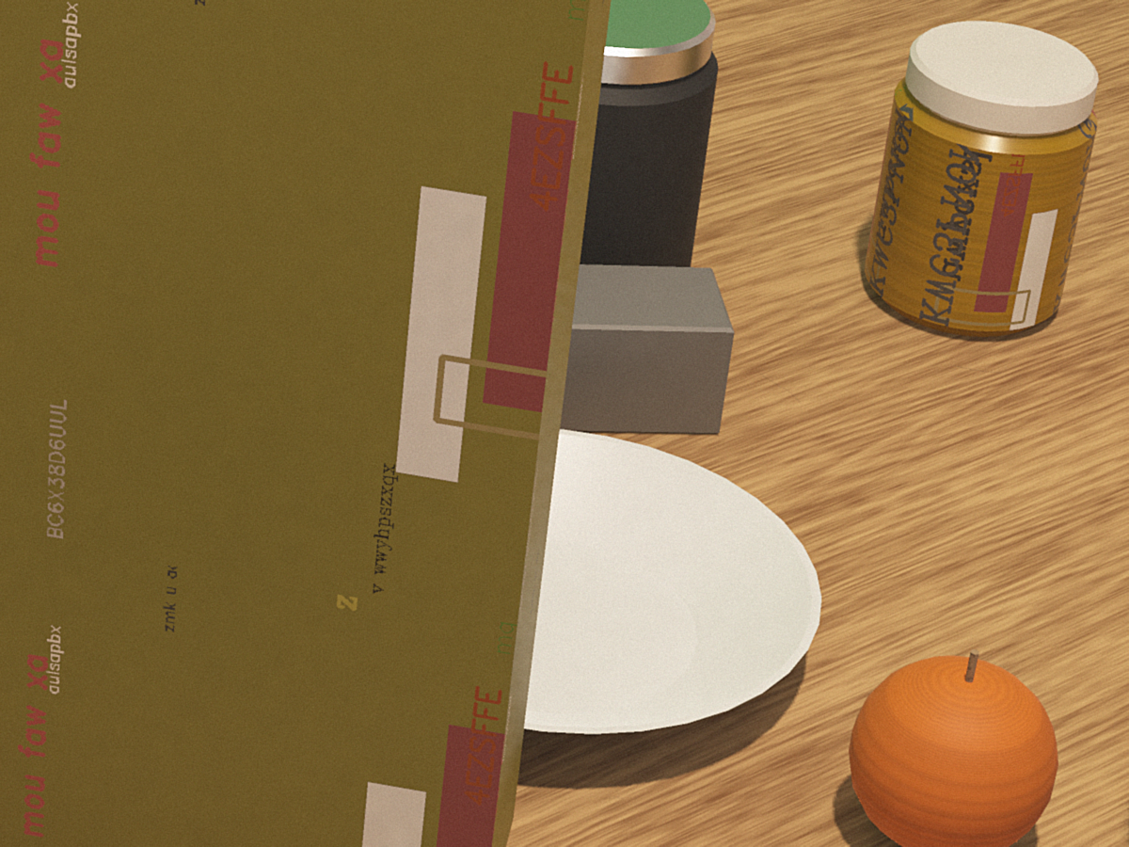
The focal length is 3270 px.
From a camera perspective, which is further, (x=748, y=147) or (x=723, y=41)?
(x=723, y=41)

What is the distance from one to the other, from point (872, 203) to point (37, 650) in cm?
54.0

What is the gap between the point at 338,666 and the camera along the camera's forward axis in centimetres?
87.5

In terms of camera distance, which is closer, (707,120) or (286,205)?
(286,205)

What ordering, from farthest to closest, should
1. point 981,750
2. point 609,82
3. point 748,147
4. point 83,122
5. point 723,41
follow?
point 723,41
point 748,147
point 609,82
point 981,750
point 83,122

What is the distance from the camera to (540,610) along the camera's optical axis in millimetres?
1053

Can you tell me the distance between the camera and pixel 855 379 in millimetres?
1208

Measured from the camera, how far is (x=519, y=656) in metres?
0.885

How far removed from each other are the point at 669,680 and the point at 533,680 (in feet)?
0.141

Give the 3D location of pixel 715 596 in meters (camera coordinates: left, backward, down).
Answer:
(-0.049, -1.063, 0.056)

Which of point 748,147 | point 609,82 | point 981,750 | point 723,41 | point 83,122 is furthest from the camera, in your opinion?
point 723,41

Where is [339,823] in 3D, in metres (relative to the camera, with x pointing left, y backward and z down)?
(0.062, -0.902, 0.110)

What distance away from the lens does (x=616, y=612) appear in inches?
41.58

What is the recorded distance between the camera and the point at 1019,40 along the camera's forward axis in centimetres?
123.5

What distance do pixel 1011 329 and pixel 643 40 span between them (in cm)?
18.6

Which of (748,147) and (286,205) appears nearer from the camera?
(286,205)

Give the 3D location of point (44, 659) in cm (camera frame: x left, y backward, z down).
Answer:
(14.1, -88.8, 6.4)

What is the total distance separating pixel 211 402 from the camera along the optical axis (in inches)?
33.00

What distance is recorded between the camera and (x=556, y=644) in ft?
3.404

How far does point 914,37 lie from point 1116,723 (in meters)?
0.513

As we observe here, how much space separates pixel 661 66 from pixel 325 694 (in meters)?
0.369

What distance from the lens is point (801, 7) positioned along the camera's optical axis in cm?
149.1

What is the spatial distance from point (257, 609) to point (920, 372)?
0.414 metres
